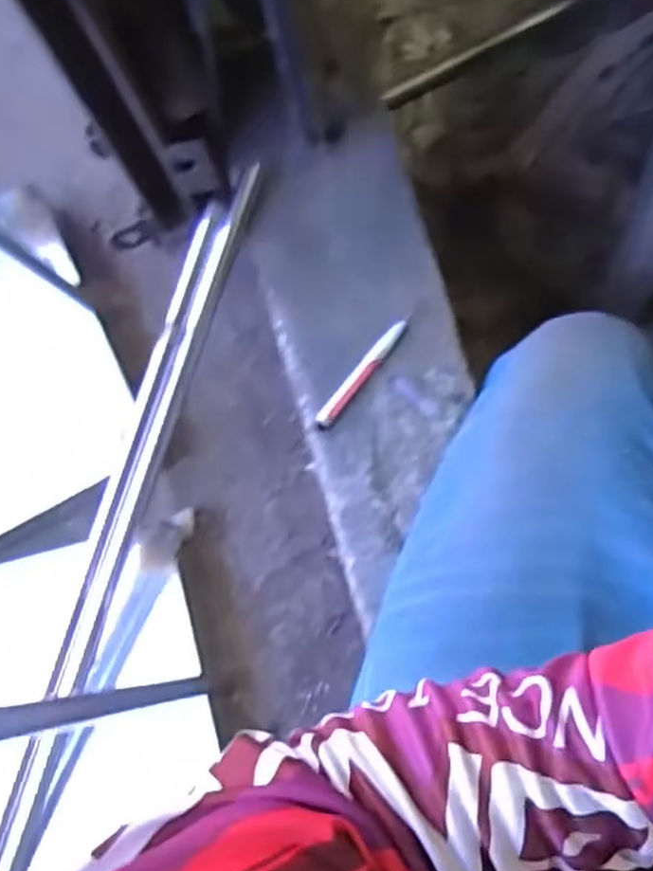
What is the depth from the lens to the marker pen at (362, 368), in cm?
60.6
